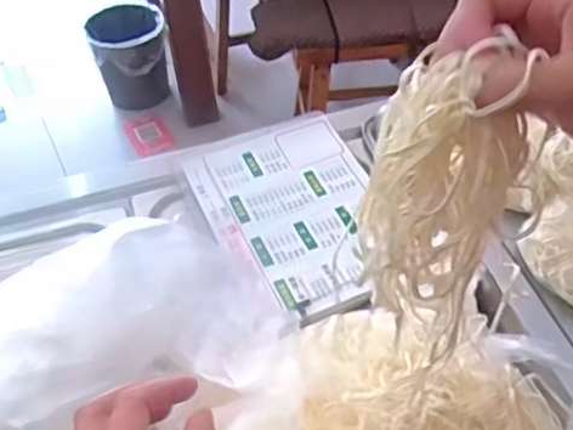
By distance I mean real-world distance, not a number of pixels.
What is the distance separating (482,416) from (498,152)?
32.7cm

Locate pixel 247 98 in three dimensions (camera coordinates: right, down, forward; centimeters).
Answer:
(-14.1, -41.6, 246.9)

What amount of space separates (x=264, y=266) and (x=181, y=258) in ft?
0.44

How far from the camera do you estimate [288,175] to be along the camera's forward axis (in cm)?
90.2

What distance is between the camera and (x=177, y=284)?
67.6 cm

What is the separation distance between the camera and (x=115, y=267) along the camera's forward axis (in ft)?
2.17

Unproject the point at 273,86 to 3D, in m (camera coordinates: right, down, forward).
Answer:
(-0.046, -0.463, 2.483)

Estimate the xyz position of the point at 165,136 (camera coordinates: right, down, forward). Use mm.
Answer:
(-398, -259, 2290)

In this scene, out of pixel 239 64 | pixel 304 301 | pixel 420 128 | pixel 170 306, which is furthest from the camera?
pixel 239 64

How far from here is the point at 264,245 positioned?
81.7cm

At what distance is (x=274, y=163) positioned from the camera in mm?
918

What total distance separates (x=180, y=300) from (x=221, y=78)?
72.03 inches

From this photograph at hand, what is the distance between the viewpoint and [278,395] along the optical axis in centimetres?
56.3

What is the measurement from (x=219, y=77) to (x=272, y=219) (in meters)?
1.64

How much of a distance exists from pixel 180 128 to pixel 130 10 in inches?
16.13

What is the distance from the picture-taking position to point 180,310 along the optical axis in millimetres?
662

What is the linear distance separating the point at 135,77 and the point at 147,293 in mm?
1733

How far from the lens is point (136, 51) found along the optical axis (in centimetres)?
224.6

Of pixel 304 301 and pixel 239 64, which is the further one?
pixel 239 64

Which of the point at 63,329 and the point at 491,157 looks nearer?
the point at 491,157

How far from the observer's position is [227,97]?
2.45 metres

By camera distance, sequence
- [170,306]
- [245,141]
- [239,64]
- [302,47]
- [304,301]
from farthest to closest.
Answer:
1. [239,64]
2. [302,47]
3. [245,141]
4. [304,301]
5. [170,306]

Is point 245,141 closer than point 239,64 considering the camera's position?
Yes
